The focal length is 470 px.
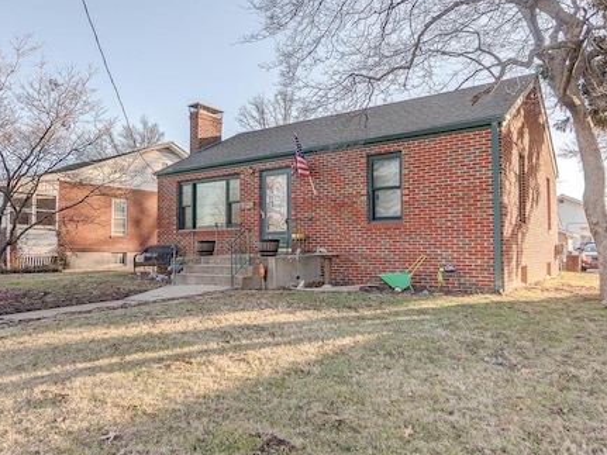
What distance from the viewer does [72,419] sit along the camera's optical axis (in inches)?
122

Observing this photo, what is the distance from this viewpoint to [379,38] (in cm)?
951

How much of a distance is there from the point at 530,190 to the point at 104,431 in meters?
11.4

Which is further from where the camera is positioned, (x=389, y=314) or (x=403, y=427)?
(x=389, y=314)

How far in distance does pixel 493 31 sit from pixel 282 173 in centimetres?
543

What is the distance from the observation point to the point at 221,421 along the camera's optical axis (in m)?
3.15

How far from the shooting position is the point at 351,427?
3.15 metres

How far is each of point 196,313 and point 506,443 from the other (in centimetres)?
455

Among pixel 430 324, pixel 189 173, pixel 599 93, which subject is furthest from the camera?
pixel 189 173

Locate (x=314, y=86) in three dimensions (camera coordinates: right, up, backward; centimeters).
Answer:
(20, 285, -934)

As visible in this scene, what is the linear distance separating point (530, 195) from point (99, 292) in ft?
33.2

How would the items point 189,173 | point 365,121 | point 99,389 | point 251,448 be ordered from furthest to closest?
point 189,173, point 365,121, point 99,389, point 251,448

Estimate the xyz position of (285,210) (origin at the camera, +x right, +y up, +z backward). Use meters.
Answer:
(-0.49, 0.43, -11.66)

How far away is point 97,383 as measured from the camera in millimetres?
3723

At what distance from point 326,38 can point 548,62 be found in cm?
413

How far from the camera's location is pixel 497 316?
22.3 ft

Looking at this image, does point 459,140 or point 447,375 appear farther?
point 459,140

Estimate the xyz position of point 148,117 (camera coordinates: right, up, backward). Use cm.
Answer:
(-1174, 832, -3366)

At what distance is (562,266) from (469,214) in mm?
11049

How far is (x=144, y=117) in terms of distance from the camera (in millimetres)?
33414

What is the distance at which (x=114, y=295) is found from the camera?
348 inches

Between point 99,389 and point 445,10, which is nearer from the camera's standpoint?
point 99,389

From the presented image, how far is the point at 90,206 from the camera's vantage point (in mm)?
17491
